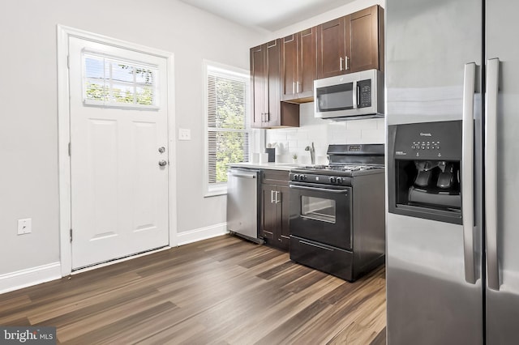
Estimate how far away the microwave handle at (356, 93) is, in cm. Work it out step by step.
Endpoints: (356, 81), (356, 109)
Actual span ≈ 26.6 cm
Apparent span = 109 - 81 = 28 px
Focal length ≈ 310 px
Distance = focal length × actual span / apparent span = 310 × 26.6 / 28 = 294.5 cm
